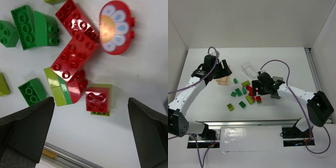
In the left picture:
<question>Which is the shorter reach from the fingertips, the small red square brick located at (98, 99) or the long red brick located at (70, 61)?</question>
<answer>the small red square brick</answer>
